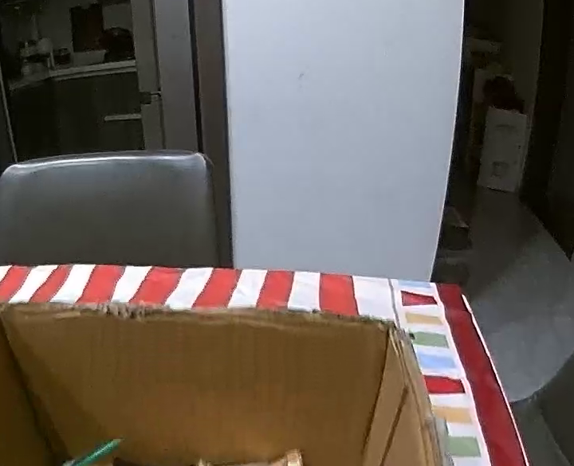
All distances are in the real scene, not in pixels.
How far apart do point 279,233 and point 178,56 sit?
0.598 m

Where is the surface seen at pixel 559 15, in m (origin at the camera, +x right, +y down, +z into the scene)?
(1.793, -1.552, 2.672)

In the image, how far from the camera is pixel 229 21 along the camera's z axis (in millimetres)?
1169

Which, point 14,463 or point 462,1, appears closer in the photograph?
point 14,463

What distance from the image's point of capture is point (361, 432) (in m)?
0.275

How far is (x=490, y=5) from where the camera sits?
3.255 metres

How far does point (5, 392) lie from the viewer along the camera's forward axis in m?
0.249

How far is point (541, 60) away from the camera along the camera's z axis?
9.448ft

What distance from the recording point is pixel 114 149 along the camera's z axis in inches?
131.64

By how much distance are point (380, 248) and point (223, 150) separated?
0.518m

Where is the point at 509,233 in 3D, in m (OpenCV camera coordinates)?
(1.293, -0.067, 2.687)

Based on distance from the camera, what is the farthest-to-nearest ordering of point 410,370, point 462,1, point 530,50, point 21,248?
point 530,50, point 462,1, point 21,248, point 410,370

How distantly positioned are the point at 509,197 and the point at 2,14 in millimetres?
3845

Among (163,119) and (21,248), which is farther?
(163,119)

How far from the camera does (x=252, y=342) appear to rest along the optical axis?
25.1 cm

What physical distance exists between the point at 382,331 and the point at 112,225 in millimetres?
548

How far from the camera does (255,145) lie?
1.310 meters
